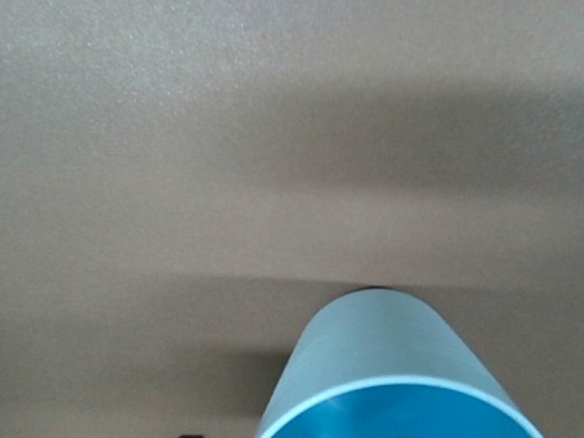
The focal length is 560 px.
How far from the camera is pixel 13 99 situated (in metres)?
0.19

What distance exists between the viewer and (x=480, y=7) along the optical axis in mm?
171

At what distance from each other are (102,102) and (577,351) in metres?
0.19

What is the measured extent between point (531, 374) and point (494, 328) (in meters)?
0.02

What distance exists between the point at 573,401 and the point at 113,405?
0.18 m

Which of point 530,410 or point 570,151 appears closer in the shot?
point 570,151

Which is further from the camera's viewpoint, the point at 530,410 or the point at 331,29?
the point at 530,410

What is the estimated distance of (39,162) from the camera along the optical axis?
19.2 cm

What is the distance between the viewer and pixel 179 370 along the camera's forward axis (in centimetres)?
20.6

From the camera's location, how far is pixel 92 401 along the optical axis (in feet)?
0.69

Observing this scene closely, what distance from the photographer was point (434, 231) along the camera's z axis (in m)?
0.19

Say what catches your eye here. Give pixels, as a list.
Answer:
- cup wall (372, 385)

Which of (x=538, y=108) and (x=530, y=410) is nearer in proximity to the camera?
(x=538, y=108)

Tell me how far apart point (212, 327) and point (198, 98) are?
79 mm

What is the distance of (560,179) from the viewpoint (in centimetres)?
18.0

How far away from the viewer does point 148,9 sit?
17.9cm

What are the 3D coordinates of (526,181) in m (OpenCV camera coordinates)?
(0.078, -0.013, 0.181)

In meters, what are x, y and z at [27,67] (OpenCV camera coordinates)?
(-0.082, -0.047, 0.186)
